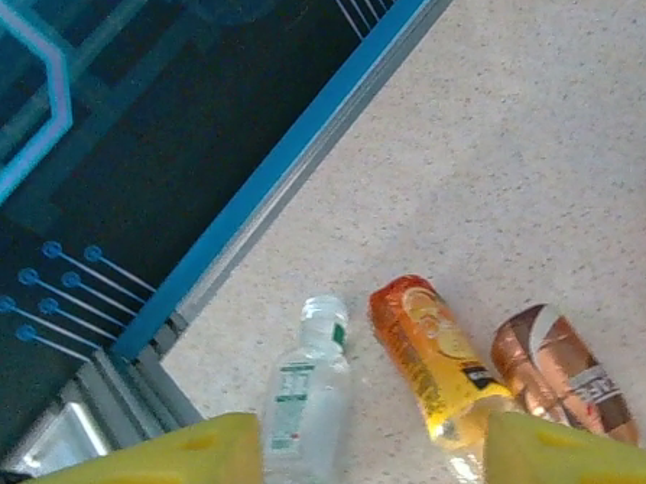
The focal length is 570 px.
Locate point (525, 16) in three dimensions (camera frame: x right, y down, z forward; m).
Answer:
(0.226, -0.253, 0.611)

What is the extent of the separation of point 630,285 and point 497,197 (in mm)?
144

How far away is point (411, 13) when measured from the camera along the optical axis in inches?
31.27

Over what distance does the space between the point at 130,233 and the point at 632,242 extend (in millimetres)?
523

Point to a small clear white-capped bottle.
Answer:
[307, 405]

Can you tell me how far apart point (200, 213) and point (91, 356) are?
213mm

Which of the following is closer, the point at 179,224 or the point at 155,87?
the point at 155,87

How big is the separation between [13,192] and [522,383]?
1.654 feet

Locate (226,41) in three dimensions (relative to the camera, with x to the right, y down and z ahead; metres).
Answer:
(-0.110, -0.230, 0.649)

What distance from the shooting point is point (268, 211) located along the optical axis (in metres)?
0.704

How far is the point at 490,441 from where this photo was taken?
87 millimetres

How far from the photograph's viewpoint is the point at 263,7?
662mm

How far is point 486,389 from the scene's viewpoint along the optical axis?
37.2cm

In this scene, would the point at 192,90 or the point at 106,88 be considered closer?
the point at 106,88

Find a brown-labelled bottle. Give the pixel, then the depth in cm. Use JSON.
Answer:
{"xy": [564, 376], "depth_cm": 34.7}

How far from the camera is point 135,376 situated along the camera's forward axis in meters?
0.660

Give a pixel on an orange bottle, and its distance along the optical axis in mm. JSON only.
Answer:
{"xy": [431, 361], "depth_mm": 398}

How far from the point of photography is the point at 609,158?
1.540ft

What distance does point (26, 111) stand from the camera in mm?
556

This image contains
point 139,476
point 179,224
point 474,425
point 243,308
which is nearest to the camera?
point 139,476
